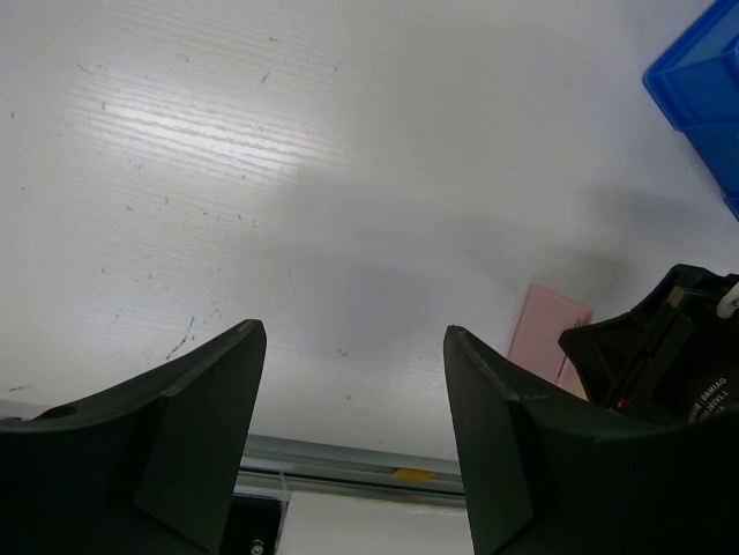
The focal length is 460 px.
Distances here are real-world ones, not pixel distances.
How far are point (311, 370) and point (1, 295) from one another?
0.227 meters

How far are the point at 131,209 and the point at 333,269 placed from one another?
0.492ft

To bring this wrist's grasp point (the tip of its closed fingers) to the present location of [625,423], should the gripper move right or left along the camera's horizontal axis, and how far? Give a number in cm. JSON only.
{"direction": "right", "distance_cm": 4.6}

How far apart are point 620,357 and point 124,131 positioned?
1.169 ft

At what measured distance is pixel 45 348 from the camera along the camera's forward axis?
12.99 inches

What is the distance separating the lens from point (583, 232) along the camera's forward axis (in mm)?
375

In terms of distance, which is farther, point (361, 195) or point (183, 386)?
point (361, 195)

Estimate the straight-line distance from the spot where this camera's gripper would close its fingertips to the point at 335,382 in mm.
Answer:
232

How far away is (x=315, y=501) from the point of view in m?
0.384

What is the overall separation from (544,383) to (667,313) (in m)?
0.178

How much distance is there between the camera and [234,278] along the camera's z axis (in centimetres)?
34.0

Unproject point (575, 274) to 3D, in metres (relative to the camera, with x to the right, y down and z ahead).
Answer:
(0.175, -0.006, 0.383)

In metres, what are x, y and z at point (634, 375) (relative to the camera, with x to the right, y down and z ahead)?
(0.146, 0.051, 0.248)

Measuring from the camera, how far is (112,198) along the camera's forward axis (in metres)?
0.315

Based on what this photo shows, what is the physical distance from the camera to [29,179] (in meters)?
0.304

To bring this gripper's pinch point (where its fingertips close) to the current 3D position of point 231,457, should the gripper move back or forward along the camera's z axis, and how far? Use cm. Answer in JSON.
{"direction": "back", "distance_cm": 3.1}

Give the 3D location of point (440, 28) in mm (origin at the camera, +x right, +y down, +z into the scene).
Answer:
(51, -182, 323)

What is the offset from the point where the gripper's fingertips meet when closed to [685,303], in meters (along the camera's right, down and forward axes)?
(0.160, -0.006, 0.069)

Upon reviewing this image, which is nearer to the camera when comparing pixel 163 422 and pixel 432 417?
pixel 163 422

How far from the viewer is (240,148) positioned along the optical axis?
32.1 centimetres

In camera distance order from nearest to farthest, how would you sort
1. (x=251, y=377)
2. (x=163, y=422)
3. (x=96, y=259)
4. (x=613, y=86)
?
(x=163, y=422)
(x=251, y=377)
(x=96, y=259)
(x=613, y=86)

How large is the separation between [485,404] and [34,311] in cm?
35.1

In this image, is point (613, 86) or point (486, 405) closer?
point (486, 405)

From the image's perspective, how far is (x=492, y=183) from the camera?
0.354 m

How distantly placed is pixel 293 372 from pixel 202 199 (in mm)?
150

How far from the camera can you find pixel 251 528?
382 millimetres

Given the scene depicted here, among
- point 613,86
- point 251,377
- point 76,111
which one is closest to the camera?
point 251,377
